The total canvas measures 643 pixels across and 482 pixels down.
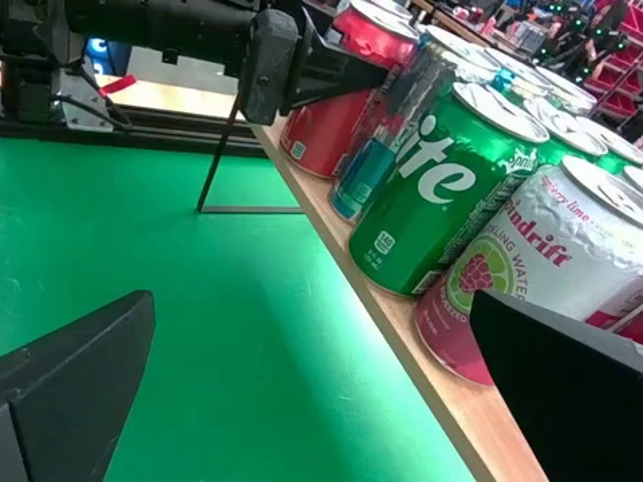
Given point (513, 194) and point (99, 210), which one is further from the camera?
point (99, 210)

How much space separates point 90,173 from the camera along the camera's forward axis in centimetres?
45.1

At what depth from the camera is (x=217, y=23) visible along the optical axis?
25.9cm

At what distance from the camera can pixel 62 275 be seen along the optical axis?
1.145ft

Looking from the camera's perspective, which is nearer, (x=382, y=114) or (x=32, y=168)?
(x=382, y=114)

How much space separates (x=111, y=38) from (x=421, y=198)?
0.693ft

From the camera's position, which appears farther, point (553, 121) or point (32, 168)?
point (32, 168)

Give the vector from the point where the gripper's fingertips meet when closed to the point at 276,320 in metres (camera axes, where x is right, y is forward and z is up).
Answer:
(-0.045, 0.313, -0.060)

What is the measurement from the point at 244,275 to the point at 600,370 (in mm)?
394

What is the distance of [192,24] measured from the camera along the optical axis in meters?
0.256

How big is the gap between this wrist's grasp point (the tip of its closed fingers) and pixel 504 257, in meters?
0.140

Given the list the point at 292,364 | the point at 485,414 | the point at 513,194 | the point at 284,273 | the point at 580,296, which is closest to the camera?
the point at 580,296

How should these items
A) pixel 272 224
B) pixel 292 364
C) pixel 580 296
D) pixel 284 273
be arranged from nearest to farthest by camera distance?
pixel 580 296 → pixel 292 364 → pixel 284 273 → pixel 272 224

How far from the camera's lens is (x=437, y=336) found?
250mm

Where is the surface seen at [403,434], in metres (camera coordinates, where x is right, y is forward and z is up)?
(0.072, 0.395, -0.172)

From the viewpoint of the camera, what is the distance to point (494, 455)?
22.8 centimetres

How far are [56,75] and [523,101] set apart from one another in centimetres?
44.6

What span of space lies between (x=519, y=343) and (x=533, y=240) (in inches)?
5.04

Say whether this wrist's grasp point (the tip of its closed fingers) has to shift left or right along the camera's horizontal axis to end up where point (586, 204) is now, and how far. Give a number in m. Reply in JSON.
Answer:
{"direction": "right", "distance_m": 0.113}

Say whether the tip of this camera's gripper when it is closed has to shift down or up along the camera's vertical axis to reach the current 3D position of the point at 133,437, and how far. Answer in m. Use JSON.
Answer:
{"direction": "down", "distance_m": 0.118}

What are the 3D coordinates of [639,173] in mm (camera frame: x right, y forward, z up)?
(180, 262, 39)

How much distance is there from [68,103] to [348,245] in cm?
39.6

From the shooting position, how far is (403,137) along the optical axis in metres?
0.280

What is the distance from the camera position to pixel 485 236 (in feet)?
0.752

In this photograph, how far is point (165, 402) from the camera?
315 mm

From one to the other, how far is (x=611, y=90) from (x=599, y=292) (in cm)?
723.3

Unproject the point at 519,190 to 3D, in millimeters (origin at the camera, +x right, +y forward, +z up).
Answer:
(96, 220, 25)
